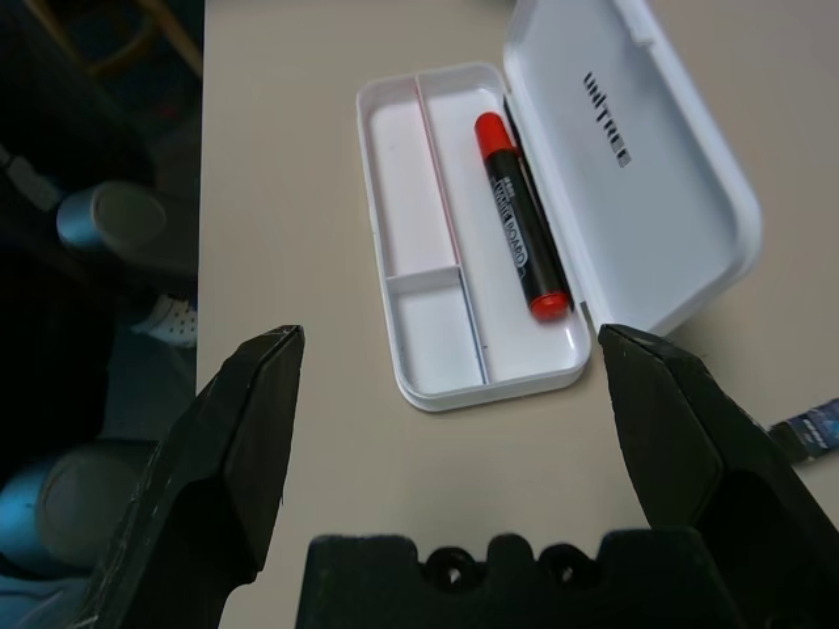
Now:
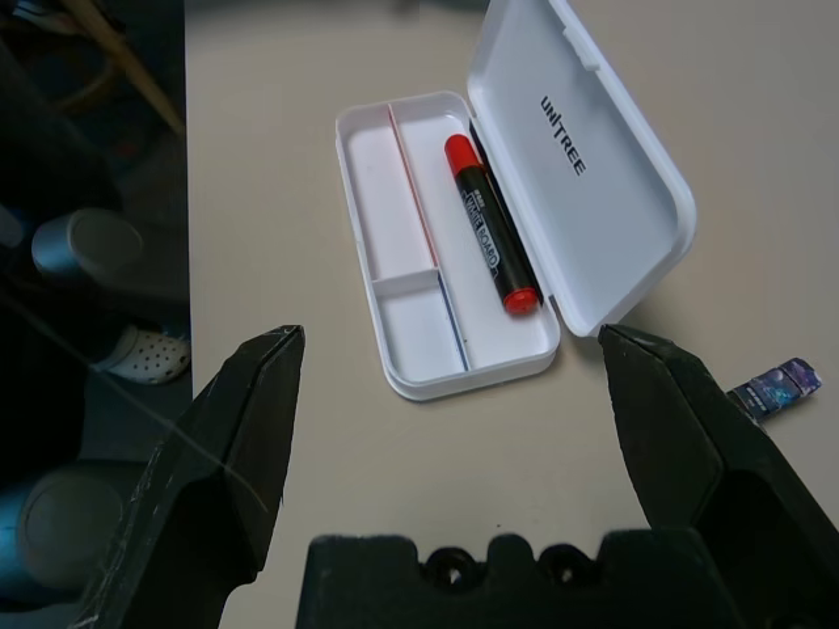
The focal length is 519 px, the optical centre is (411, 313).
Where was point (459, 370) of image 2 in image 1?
[477, 381]
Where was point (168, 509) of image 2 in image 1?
on the gripper
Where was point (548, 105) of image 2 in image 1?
[592, 83]
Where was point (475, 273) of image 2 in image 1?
[500, 271]
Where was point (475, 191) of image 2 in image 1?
[505, 179]
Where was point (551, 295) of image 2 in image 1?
[583, 301]
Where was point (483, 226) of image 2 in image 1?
[511, 218]
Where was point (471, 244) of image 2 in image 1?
[498, 238]
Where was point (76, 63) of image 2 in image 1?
[115, 23]
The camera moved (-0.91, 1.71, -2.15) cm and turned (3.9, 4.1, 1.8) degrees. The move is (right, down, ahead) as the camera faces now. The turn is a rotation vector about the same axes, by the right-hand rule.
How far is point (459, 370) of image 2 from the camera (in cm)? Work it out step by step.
Same point in image 1: (477, 381)
Lens distortion: small
Corrected for the turn = (477, 381) rotated by (-3.9, -4.1, -1.8) degrees = (443, 415)
Disparity in y = 415 - 370 = 45 px
Pixels from centre = 415 - 313 = 102 px
Depth = (focal length * move down - pixels from centre * move ahead) / disparity = (519 * 1.71 - 102 * (-2.15)) / 45 = (887.49 - (-219.3)) / 45 = 1106.79 / 45 = 24.6 cm
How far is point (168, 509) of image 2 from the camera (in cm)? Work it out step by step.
Same point in image 1: it moves with the camera, so can't triangulate
Depth by eye ≈ 7.0 cm
